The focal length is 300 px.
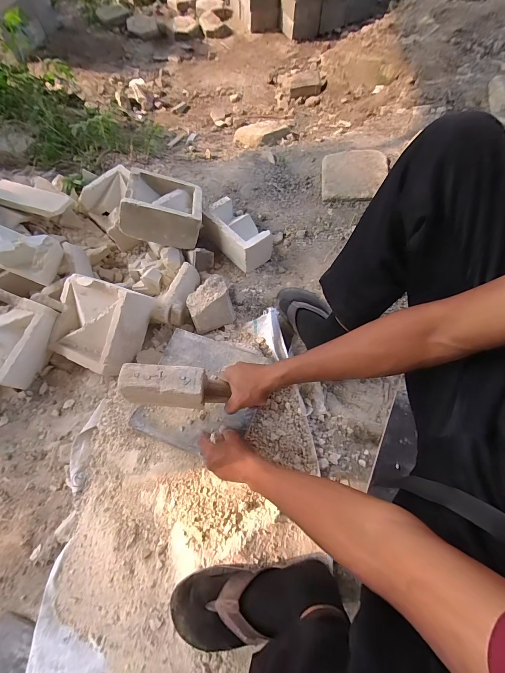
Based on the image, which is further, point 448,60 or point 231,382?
point 448,60

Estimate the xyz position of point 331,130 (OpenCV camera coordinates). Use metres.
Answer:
(0.380, -0.996, 1.463)

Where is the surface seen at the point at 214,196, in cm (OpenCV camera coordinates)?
(-12.8, -47.1, 101.5)

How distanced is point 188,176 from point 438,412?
3.475ft

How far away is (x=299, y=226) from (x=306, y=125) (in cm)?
94.3

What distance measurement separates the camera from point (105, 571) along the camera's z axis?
54.1 cm

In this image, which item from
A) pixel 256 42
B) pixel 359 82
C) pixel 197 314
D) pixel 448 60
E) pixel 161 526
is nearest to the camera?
pixel 161 526

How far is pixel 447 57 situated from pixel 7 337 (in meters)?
2.012

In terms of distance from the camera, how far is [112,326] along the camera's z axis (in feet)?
2.249

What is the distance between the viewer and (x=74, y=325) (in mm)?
767

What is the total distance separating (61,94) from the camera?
1.427 meters

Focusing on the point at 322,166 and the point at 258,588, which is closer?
the point at 258,588

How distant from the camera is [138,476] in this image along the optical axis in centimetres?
59.0

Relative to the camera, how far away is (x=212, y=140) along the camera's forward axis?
4.954ft

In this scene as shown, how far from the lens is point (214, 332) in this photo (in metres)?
0.781

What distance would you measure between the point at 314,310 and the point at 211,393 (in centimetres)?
34.9

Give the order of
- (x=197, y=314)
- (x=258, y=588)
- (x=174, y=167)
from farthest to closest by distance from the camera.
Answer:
(x=174, y=167), (x=197, y=314), (x=258, y=588)

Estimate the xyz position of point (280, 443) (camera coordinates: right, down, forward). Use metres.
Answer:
(0.058, 0.223, 0.629)

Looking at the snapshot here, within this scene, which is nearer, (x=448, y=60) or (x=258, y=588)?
(x=258, y=588)

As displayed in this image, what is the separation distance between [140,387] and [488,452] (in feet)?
1.532

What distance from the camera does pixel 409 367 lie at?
405mm

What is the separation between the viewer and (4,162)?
1131 millimetres

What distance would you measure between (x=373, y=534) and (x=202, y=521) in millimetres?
361
